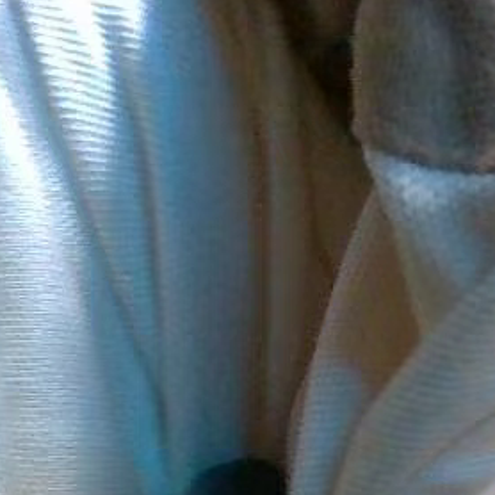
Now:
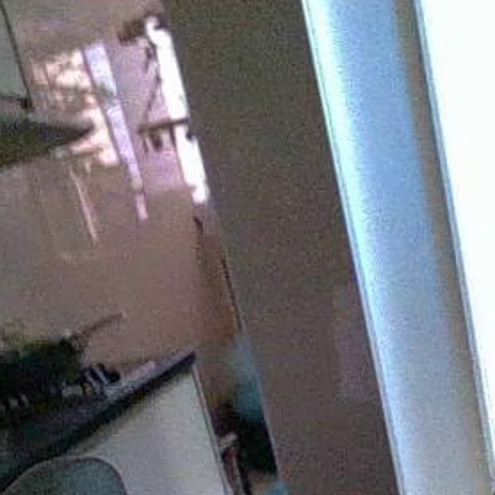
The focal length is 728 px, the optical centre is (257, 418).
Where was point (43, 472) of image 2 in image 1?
on the gripper
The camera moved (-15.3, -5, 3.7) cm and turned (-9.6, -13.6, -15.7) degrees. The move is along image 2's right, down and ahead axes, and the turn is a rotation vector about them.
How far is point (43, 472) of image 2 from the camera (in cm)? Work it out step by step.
Same point in image 1: it moves with the camera, so can't triangulate
Depth by eye: about 9.1 cm
